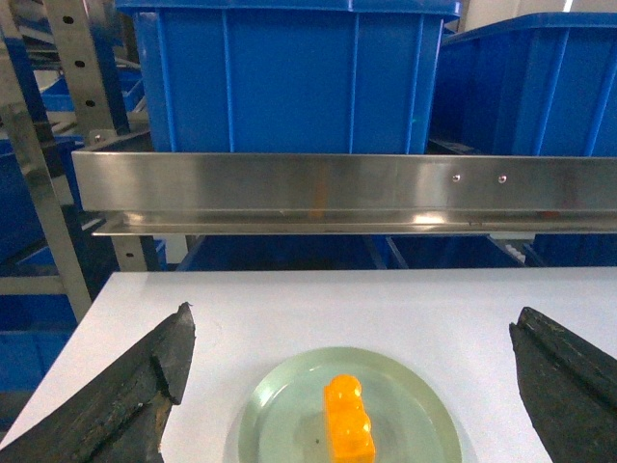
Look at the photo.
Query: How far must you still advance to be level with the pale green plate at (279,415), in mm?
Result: about 146 mm
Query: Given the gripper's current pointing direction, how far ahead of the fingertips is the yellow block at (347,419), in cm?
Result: about 11.2 cm
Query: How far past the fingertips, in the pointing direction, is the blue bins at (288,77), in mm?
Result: about 366 mm
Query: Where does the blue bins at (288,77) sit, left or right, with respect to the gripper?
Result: left
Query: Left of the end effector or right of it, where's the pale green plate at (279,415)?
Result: left
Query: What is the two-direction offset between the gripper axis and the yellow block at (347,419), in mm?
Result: 16 mm to the right and 201 mm down
